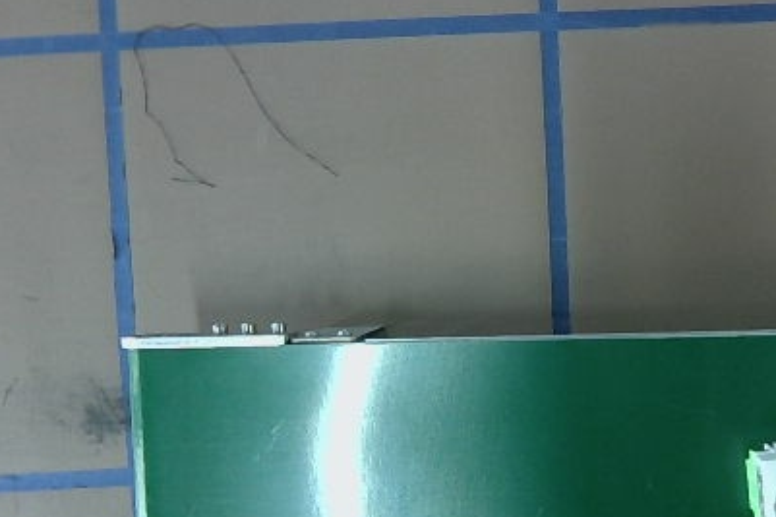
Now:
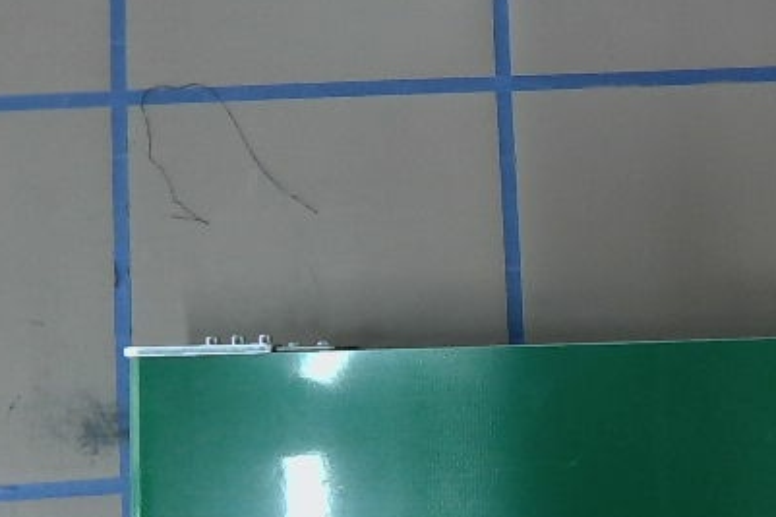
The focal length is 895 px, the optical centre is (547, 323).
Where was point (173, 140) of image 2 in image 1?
[171, 91]
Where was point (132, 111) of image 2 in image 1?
[125, 56]
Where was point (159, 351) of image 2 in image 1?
[160, 342]
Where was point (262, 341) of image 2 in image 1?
[274, 331]
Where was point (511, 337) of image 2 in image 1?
[555, 320]
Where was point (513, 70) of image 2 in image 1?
[560, 5]
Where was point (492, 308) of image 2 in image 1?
[534, 285]
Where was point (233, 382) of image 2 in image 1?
[242, 377]
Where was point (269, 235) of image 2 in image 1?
[283, 200]
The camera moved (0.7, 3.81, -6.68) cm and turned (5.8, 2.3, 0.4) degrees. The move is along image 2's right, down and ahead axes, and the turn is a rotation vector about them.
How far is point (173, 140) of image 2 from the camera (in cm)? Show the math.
Same point in image 1: (171, 91)
Lens distortion: small
With the camera's turn undone = (171, 91) rotated by (-5.8, -2.3, -0.4) degrees = (135, 185)
Parallax in y = 185 - 140 = 45 px
Pixels from centre = 185 - 323 = -138 px
Depth = (focal length * move down - pixels from centre * move ahead) / parallax = (895 * 3.81 - (-138) * (-6.68)) / 45 = (3409.95 - 921.84) / 45 = 2488.11 / 45 = 55.3 cm
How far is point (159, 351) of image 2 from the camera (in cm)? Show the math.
Same point in image 1: (160, 342)
Lens distortion: small
With the camera's turn undone = (160, 342) rotated by (-5.8, -2.3, -0.4) degrees = (114, 437)
Parallax in y = 437 - 351 = 86 px
Pixels from centre = 437 - 323 = 114 px
Depth = (focal length * move down - pixels from centre * move ahead) / parallax = (895 * 3.81 - 114 * (-6.68)) / 86 = (3409.95 - (-761.52)) / 86 = 4171.47 / 86 = 48.5 cm
